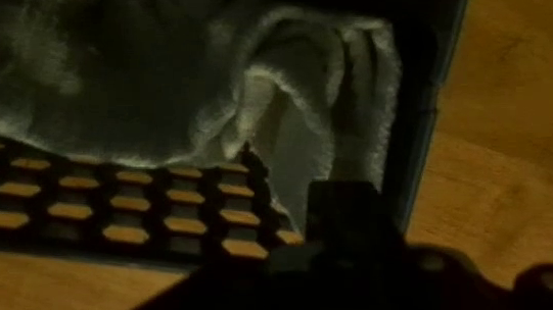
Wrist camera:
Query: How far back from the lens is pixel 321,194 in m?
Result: Close to 0.163 meters.
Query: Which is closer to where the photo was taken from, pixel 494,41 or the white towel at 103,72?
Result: That's the white towel at 103,72.
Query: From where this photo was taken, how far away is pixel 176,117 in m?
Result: About 0.207 meters.
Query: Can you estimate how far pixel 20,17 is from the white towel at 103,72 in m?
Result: Estimated: 0.027 meters.
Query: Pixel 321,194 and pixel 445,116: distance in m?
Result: Somewhere around 0.168 meters.
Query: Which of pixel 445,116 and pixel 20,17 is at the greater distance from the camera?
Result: That's pixel 445,116.
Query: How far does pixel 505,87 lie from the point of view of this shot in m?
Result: It's roughly 0.315 meters from the lens.
